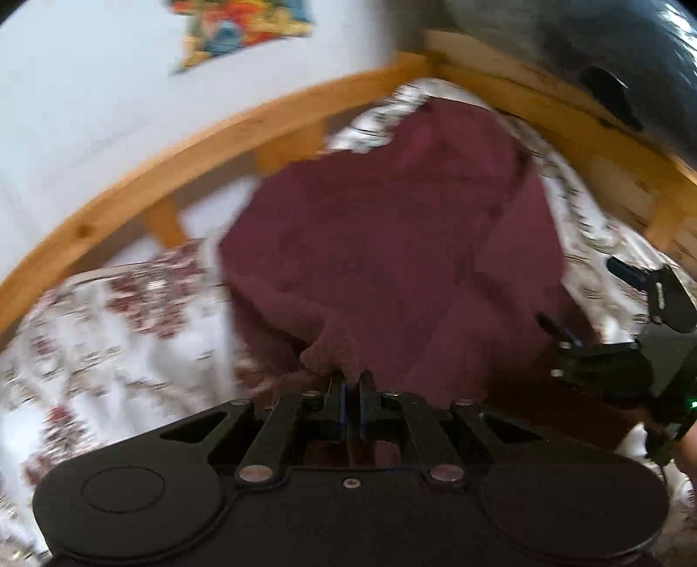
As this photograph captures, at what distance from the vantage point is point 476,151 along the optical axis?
0.385m

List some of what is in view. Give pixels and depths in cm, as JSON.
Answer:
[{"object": "floral bedsheet", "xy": [109, 331], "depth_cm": 34.2}, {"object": "small maroon sweater", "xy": [392, 244], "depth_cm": 37.5}]

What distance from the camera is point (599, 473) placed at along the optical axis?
47mm

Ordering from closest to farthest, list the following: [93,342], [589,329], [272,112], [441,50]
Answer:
1. [589,329]
2. [93,342]
3. [272,112]
4. [441,50]

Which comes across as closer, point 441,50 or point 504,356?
point 504,356

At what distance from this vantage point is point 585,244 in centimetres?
36.7

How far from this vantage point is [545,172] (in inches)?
16.05

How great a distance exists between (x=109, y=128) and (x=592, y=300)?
672 millimetres

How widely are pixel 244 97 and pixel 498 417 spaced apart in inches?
20.42

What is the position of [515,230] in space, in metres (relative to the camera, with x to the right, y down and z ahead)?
(0.199, -0.086, 0.357)

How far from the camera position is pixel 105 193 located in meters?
0.313

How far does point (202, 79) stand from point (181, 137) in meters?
0.093

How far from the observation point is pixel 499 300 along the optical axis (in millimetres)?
344

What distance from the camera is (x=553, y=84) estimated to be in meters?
0.347

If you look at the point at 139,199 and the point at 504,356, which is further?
the point at 139,199

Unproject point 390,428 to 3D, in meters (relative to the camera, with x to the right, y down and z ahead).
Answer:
(0.012, 0.040, 0.095)

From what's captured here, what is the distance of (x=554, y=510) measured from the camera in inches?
1.64

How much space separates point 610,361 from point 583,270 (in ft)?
0.721
